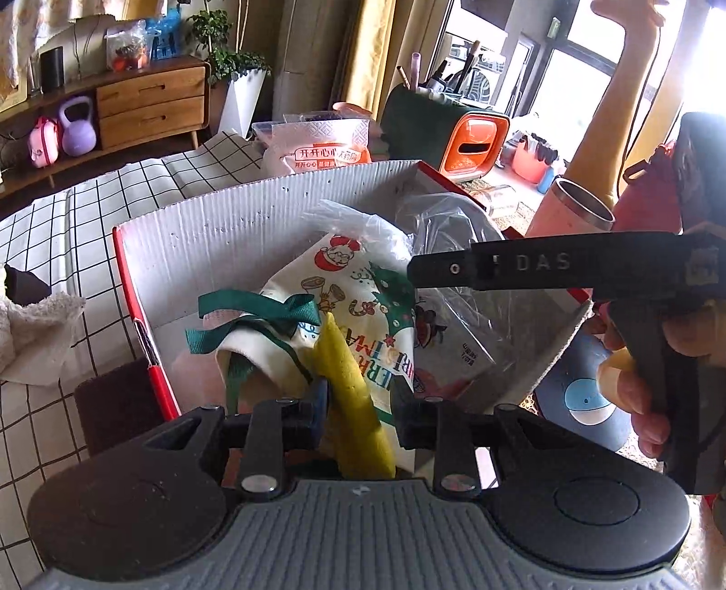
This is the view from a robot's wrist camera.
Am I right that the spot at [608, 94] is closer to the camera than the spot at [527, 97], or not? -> Yes.
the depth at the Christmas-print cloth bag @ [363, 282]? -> Roughly 224 mm.
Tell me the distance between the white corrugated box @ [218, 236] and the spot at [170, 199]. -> Roughly 201 mm.
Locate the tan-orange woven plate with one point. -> Not in the image.
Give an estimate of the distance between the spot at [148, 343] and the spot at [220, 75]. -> Roughly 1523 mm.
